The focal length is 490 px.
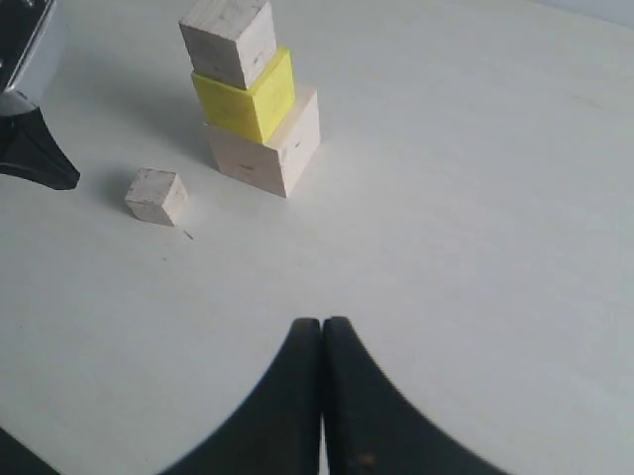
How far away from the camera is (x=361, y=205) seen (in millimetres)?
490

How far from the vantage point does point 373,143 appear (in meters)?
0.529

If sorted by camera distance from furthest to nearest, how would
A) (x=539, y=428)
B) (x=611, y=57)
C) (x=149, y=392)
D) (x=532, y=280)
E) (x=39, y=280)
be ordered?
(x=611, y=57) → (x=39, y=280) → (x=532, y=280) → (x=149, y=392) → (x=539, y=428)

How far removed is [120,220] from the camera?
1.641 ft

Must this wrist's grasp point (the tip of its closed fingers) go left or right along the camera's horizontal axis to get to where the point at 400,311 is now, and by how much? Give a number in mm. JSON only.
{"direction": "right", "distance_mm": 74}

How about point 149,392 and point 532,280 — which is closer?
point 149,392

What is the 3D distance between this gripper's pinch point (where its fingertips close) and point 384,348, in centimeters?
31.2

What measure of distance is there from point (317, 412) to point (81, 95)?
60.4 cm

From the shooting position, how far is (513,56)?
0.580 metres

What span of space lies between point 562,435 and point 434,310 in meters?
0.131

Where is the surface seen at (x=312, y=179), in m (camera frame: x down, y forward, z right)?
(-0.041, 0.510, -0.003)

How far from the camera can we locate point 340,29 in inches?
24.64

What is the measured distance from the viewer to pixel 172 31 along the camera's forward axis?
64.6 centimetres

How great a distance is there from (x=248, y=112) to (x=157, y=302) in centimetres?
19.5

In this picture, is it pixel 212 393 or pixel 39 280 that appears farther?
pixel 39 280

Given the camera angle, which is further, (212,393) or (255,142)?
(255,142)

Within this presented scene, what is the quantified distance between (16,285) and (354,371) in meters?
0.482

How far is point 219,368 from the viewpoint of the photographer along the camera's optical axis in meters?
0.417

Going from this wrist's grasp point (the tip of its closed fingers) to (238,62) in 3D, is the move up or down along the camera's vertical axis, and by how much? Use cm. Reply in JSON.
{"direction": "up", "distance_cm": 14.8}

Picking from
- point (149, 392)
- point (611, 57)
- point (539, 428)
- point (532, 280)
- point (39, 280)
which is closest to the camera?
point (539, 428)

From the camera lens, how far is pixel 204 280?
459 mm

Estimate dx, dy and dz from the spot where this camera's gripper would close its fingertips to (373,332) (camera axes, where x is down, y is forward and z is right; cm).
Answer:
(6.6, 30.4, 4.9)

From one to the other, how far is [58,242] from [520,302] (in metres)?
0.442

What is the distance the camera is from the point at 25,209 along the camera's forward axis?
1.691 ft

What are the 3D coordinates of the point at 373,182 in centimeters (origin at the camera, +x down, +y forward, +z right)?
(-3.7, 50.3, 6.1)

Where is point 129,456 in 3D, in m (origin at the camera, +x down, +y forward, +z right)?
(0.187, 0.387, -0.146)

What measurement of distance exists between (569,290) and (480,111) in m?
0.216
